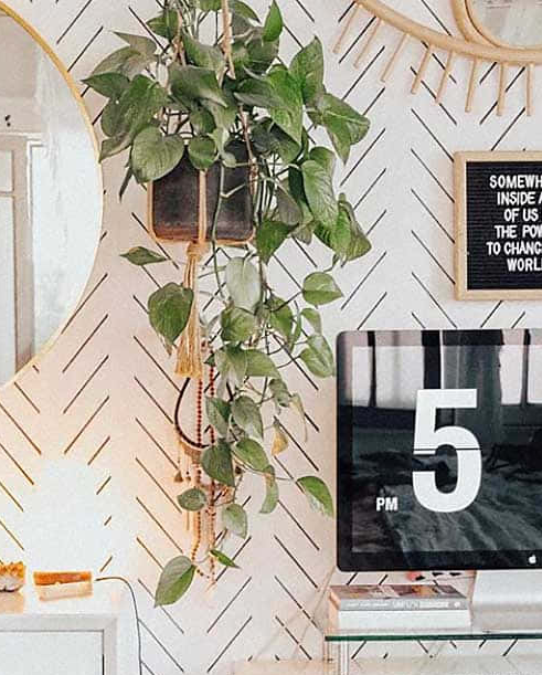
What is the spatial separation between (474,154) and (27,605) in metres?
1.28

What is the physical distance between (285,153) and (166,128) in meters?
0.25

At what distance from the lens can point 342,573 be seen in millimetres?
2783

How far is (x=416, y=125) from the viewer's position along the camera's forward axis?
2.84 m

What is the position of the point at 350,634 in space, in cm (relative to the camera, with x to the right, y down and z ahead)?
(15, 56, 252)

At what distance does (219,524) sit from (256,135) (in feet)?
2.57

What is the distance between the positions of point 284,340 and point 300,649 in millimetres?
678

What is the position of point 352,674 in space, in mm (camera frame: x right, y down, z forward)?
(163, 666, 2640)

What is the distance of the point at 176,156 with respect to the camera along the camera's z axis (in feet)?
7.70

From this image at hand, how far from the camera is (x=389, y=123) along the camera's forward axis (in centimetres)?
284

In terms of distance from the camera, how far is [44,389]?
275cm

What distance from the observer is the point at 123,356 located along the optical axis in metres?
2.76

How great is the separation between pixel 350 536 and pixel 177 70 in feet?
3.21

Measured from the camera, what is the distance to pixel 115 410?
9.04 feet

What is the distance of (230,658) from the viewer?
9.07ft

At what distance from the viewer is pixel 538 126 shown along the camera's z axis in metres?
2.87

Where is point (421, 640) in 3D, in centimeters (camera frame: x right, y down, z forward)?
(29, 58, 256)

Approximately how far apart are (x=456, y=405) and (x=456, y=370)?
0.07 meters
